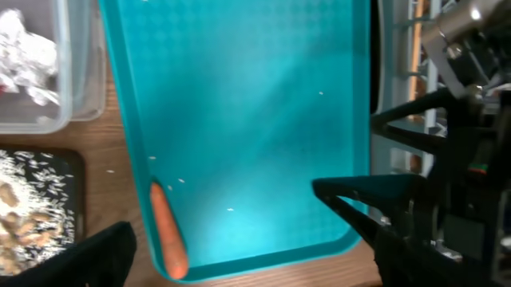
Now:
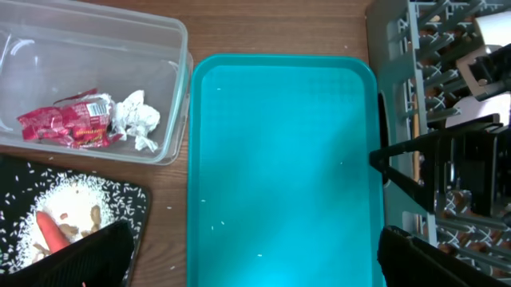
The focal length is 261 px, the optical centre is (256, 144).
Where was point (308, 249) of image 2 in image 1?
[284, 196]
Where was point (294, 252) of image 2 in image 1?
[268, 201]
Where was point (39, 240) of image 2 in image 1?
out of view
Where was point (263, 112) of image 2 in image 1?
[215, 32]
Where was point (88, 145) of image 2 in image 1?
out of view
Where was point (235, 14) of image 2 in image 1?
out of view
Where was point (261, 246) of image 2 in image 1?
[230, 200]
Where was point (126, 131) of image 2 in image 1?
[13, 79]
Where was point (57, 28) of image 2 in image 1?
out of view
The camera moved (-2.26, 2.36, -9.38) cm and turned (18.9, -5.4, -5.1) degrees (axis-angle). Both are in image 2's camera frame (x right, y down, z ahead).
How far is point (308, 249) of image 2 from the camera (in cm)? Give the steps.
Same point in image 1: (284, 196)
Lens distortion: small
Corrected for the turn = (284, 196) rotated by (-18.9, 5.4, 5.1) degrees = (305, 301)
Parallax in y = 301 - 249 = 52 px
Pixels from centre = 301 - 144 = 157 px
Depth = (focal length × move down - pixels from centre × move ahead) / parallax = (261 × 2.36 - 157 × (-9.38)) / 52 = (615.96 - (-1472.66)) / 52 = 2088.62 / 52 = 40.2 cm
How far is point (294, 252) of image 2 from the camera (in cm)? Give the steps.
Same point in image 1: (268, 201)
Lens distortion: small
Corrected for the turn = (268, 201) rotated by (-18.9, 5.4, 5.1) degrees = (286, 305)
Parallax in y = 305 - 252 = 53 px
Pixels from centre = 305 - 144 = 161 px
Depth = (focal length × move down - pixels from centre × move ahead) / parallax = (261 × 2.36 - 161 × (-9.38)) / 53 = (615.96 - (-1510.18)) / 53 = 2126.14 / 53 = 40.1 cm
